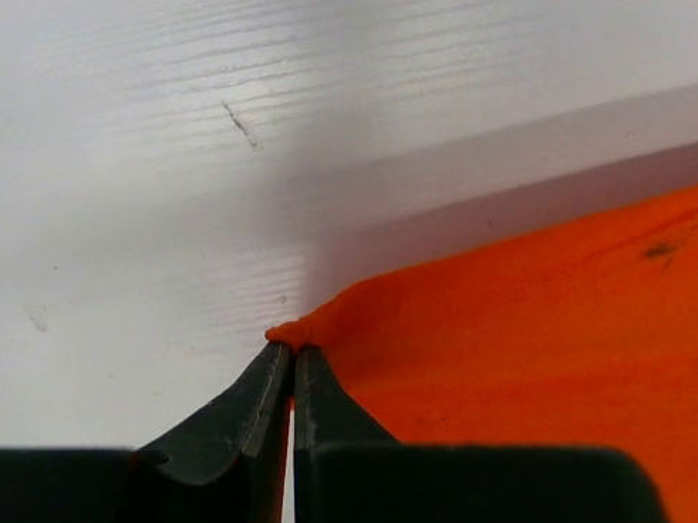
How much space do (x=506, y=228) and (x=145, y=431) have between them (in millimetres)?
159

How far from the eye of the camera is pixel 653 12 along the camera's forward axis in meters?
0.17

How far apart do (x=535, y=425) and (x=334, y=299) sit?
90 mm

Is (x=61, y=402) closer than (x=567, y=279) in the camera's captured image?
No

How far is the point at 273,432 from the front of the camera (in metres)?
0.08

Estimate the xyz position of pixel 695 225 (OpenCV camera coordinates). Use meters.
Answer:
(0.112, -0.011, 0.185)

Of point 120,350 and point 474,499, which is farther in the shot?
point 120,350

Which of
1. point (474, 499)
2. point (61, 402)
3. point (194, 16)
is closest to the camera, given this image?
point (474, 499)

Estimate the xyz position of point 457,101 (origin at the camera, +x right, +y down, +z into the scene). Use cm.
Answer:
(3.3, -5.0, 17.8)

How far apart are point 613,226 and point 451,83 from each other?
71mm

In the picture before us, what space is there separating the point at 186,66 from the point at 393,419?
5.54 inches

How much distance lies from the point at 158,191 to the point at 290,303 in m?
0.06

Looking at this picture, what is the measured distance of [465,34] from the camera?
17.1 centimetres

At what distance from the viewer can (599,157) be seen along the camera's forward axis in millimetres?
183

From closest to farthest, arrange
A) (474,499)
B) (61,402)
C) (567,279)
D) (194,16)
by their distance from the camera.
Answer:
(474,499), (194,16), (567,279), (61,402)

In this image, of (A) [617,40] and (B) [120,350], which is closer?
(A) [617,40]

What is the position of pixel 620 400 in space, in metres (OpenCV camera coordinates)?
(0.099, 0.051, 0.205)

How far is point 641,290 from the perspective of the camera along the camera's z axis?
0.19 m

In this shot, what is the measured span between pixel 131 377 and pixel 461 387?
125 mm

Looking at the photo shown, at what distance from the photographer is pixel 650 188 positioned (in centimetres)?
18.6

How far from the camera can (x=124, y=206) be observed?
18.6 cm

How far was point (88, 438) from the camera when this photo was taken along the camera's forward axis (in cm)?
21.7

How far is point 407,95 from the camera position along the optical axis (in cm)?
17.7
